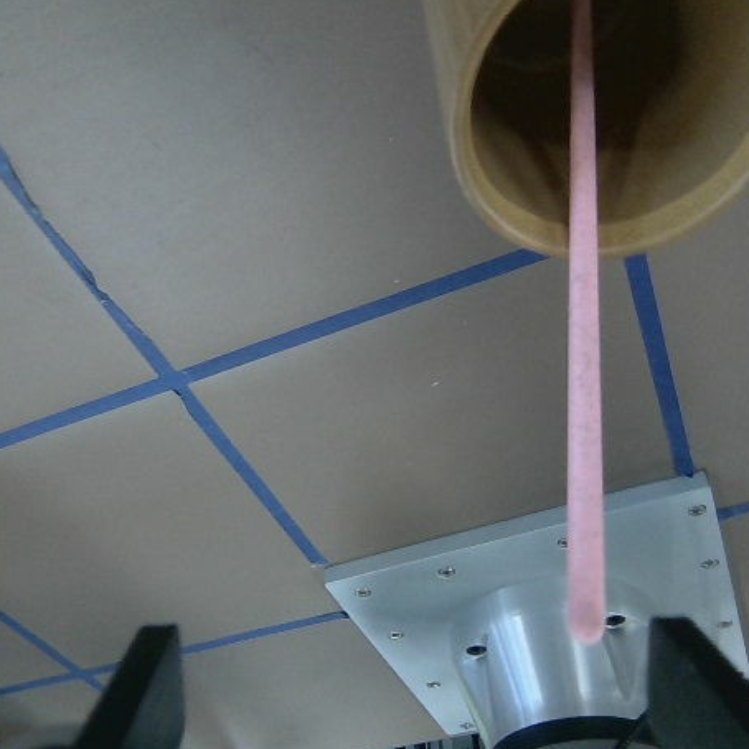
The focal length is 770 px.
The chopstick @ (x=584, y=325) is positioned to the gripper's right.
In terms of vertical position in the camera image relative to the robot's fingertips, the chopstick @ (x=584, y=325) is further up.
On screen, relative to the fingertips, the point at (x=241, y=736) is lower.
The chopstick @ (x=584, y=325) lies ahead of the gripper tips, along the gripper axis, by 2.4 cm.
